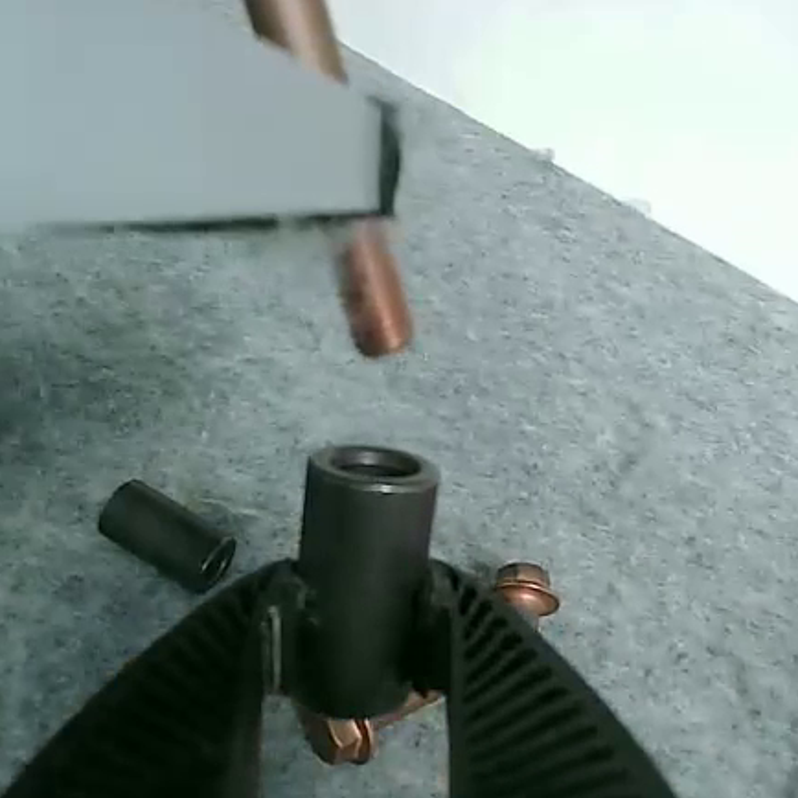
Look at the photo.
* **the loose sleeve at x=162, y=534 length estimate:** 3.8 centimetres
* **the loose sleeve at x=162, y=534 - width:** 1.7 centimetres
* **est. distance the black sleeve at x=370, y=539 to the loose sleeve at x=162, y=534:** 12.1 centimetres
* **distance camera to the black sleeve at x=370, y=539:** 11.5 centimetres
